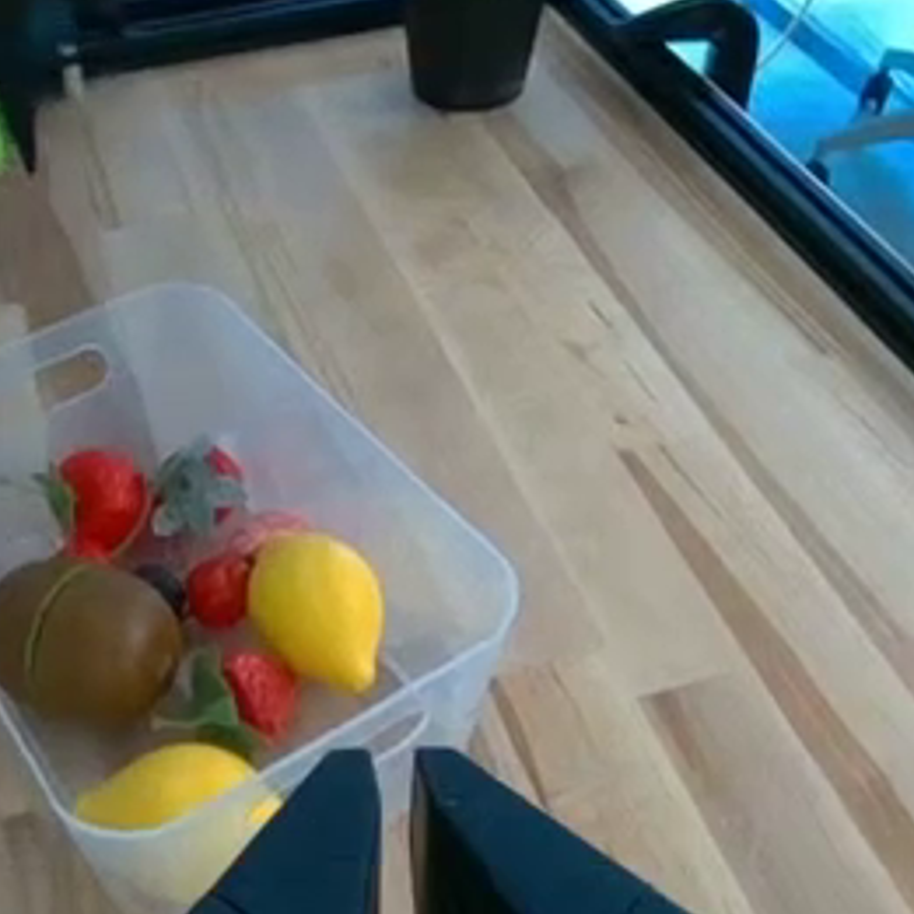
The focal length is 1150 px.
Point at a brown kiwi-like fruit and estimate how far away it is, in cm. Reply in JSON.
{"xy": [82, 639], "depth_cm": 35.3}
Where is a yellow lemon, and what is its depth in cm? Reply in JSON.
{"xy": [176, 775], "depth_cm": 29.9}
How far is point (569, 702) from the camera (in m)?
0.387
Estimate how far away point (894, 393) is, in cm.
47.9
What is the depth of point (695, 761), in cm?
37.0
